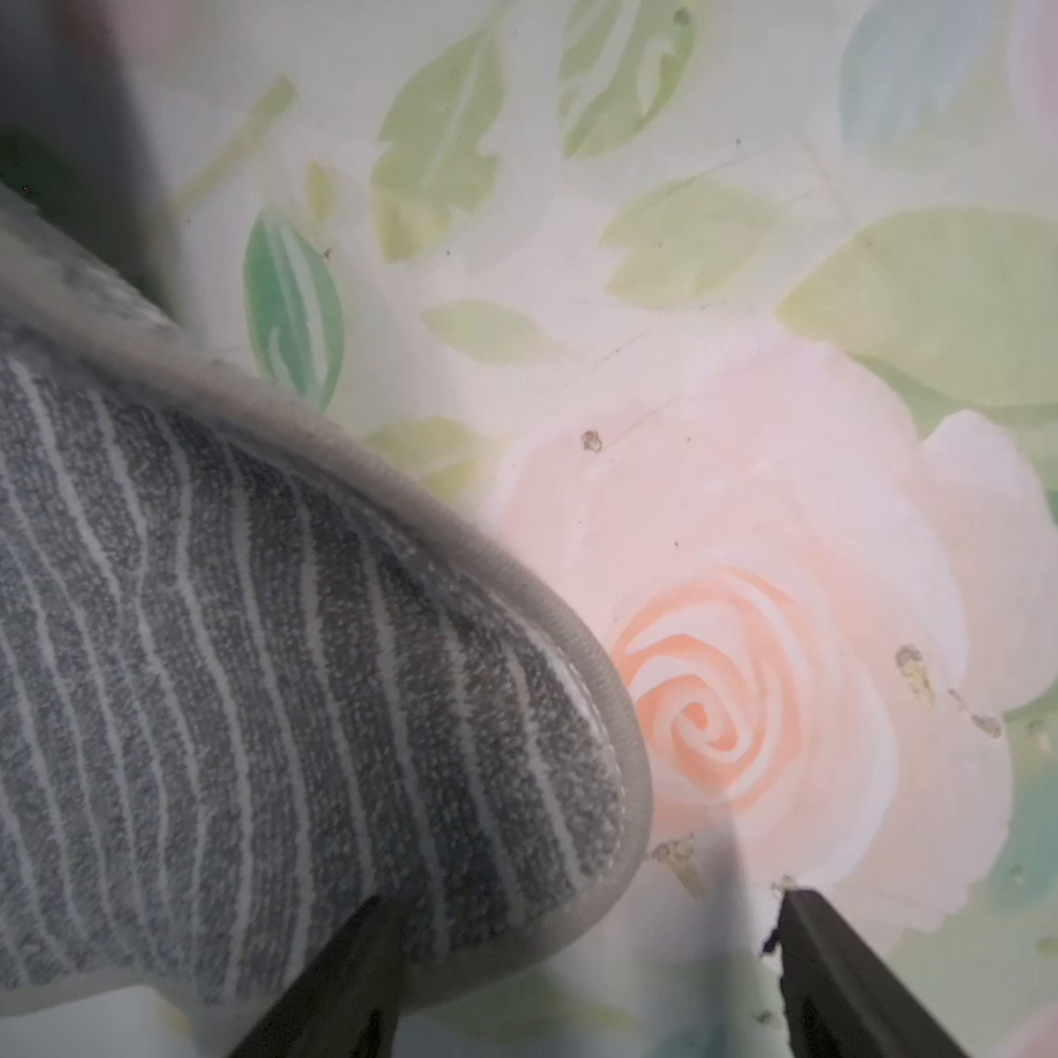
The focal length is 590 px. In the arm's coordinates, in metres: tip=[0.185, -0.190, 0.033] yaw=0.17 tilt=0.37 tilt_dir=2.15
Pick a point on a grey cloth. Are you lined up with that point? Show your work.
Grey cloth: at (166, 692)
Where the gripper would land: (607, 840)
Gap right in the image ≈ -0.083 m
Gap up in the image ≈ 0.024 m
Image right, in the arm's axes = (cos(yaw), sin(yaw)) = (cos(0.17), sin(0.17)) = (0.986, 0.169)
Image up, in the arm's axes = (-sin(yaw), cos(yaw)) = (-0.169, 0.986)
Move = gap right · image right + gap up · image up = -0.083 · (0.986, 0.169) + 0.024 · (-0.169, 0.986) = (-0.086, 0.010) m
Target = tip + move = (0.185, -0.190) + (-0.086, 0.010) = (0.099, -0.180) m
Distance to move = √((-0.086)² + 0.010²) = 0.087 m
Lined up (within 0.02 m)? 0.087 ≥ 0.02, so no
